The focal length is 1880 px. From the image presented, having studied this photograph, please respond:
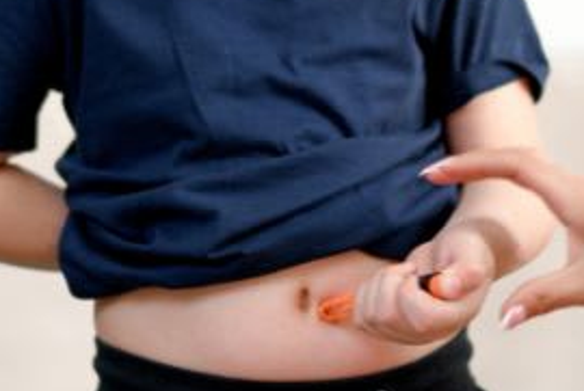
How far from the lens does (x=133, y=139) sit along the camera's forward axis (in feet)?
3.95

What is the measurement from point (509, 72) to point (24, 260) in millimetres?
355

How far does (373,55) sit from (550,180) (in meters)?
0.22

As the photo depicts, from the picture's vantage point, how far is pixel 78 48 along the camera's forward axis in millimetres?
1218

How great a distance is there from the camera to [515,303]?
985mm

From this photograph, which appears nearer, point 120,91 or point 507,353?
point 120,91

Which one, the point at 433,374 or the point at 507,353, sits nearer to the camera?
the point at 433,374

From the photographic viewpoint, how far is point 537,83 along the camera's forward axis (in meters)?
1.25

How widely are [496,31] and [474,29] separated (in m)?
0.01

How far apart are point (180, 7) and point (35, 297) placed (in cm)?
88

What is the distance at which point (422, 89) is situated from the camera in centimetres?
123

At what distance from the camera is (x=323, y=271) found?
121cm

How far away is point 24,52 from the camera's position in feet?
3.96

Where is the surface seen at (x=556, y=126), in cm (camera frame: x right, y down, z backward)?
(29, -8, -206)

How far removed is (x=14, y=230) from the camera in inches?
50.0

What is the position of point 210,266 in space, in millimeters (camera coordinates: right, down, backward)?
(-50, 44, -1176)

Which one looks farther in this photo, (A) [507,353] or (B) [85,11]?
(A) [507,353]

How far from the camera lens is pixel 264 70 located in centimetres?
118

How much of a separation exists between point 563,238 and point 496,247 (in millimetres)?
878

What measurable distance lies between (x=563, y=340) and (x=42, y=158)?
0.60 meters

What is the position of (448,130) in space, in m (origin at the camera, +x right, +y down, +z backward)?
(0.11, -0.04, -1.26)
